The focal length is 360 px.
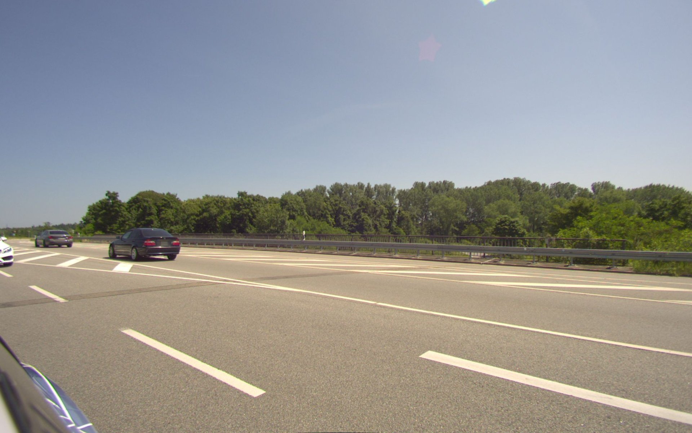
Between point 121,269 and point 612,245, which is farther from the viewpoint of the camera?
point 612,245

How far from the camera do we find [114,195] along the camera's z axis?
64.6 m

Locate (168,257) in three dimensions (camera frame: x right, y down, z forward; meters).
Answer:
(-6.73, 1.59, 14.09)

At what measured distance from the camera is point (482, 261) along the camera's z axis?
16.4 meters

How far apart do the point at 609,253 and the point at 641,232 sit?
21.0 feet

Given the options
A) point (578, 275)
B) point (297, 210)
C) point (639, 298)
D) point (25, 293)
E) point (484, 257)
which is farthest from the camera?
point (297, 210)

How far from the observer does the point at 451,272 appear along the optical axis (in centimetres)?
1227

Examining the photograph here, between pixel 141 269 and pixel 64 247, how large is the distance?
71.1 feet

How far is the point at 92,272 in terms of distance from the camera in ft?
37.9

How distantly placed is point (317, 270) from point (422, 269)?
12.8 feet

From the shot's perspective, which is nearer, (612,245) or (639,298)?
(639,298)

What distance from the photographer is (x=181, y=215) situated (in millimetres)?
75912

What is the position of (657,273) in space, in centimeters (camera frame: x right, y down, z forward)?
(1063, 189, 1207)

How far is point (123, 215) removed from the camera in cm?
6527

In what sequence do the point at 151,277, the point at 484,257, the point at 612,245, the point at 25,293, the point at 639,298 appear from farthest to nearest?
the point at 484,257, the point at 612,245, the point at 151,277, the point at 25,293, the point at 639,298

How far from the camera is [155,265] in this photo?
14.4 m

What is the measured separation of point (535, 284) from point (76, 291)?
436 inches

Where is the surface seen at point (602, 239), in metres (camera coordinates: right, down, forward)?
(10.48, 0.95, 14.37)

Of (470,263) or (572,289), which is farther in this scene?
(470,263)

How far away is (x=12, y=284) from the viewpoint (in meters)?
9.45

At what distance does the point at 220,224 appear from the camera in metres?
64.8

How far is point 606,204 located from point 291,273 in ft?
52.3

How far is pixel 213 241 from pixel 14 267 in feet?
51.3
